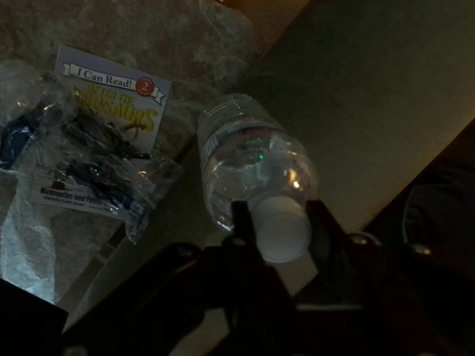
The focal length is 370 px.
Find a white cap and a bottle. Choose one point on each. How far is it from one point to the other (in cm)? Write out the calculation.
White cap: pixel (278, 216), depth ≈ 15.3 cm
Bottle: pixel (258, 171), depth ≈ 18.0 cm
Gap in the image plane ≈ 2.0 cm
Depth gap = 18.0 − 15.3 = 2.7 cm
Total distance = √(gap in the image plane² + depth gap²) = √(2.0² + 2.7²) = 3.4 cm
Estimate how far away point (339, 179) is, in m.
0.449
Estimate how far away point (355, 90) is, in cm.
41.6
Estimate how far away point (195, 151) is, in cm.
51.5
